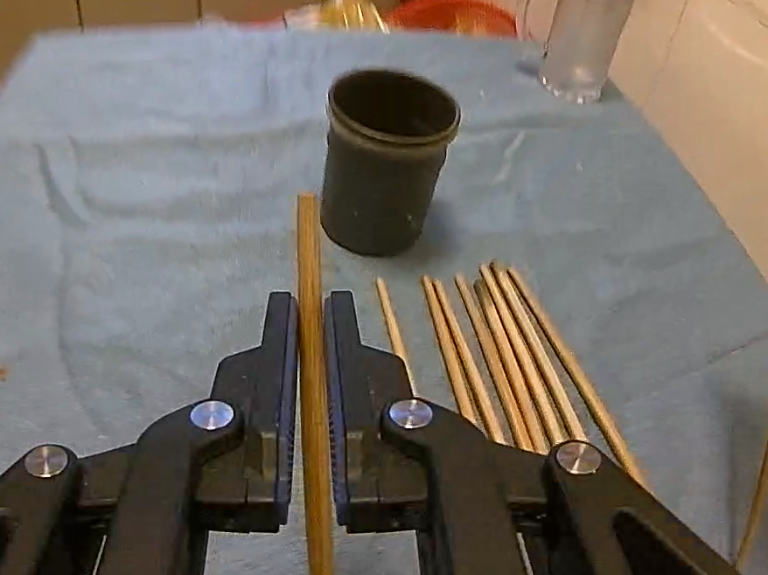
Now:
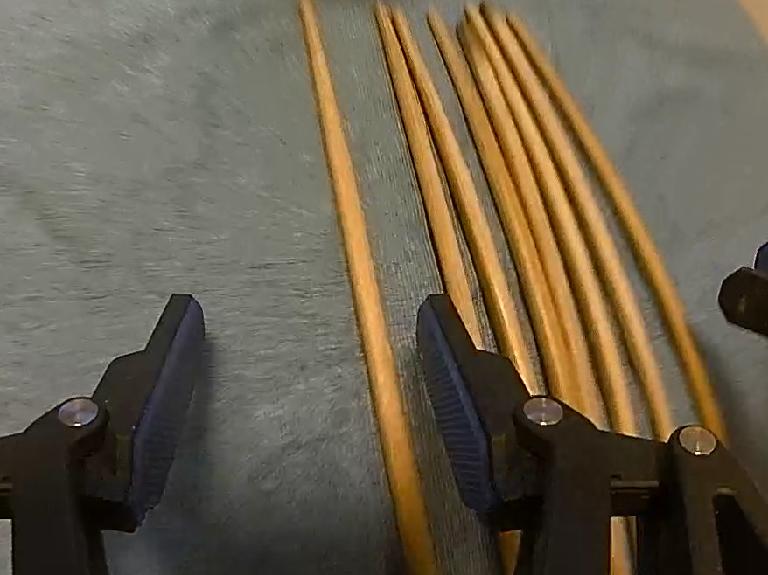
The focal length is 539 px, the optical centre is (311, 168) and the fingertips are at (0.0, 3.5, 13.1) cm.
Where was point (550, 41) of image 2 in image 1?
[537, 281]
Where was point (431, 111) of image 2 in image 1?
[458, 343]
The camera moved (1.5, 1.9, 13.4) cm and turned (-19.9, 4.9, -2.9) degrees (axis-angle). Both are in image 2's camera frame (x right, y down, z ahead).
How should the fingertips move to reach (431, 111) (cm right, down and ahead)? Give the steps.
In image 1: (458, 343)
Lens distortion: too large to triangulate
Depth ≈ 18.6 cm
Right of the camera = (x - centre x) * depth / focal length = (431 - 311) * 18.6 / 539 = 4.1 cm
Down from the camera = (y - centre y) * depth / focal length = (111 - 168) * 18.6 / 539 = -2.0 cm
Offset = (right, down, depth) - fingertips = (4.1, -2.0, 18.6) - (0.0, 3.5, 13.1) = (4.1, -5.5, 5.5) cm
Between the fingers? no
